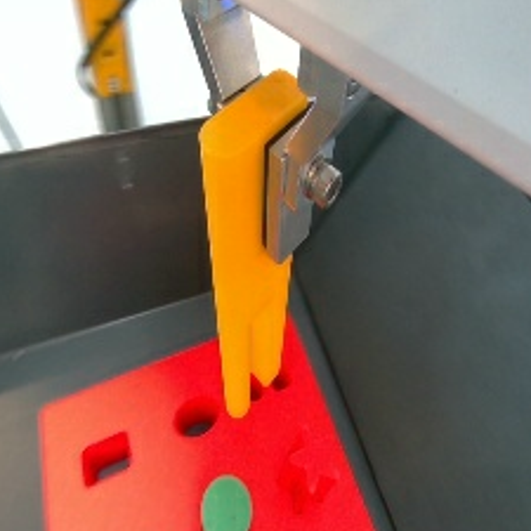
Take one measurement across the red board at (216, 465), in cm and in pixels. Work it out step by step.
Physical span ≈ 24.0 cm
Edge pixels: (43, 475), (345, 458)
Span in the image = √((345 − 43)² + (475 − 458)²) = 302 px
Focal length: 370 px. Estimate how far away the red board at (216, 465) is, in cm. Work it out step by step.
Distance = focal length × physical span / span in the image = 370 × 24.0 / 302 = 29.4 cm
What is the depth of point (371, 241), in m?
0.386
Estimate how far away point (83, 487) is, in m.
0.279
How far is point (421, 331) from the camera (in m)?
0.339
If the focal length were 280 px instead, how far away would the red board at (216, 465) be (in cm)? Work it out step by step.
Distance = focal length × physical span / span in the image = 280 × 24.0 / 302 = 22.3 cm
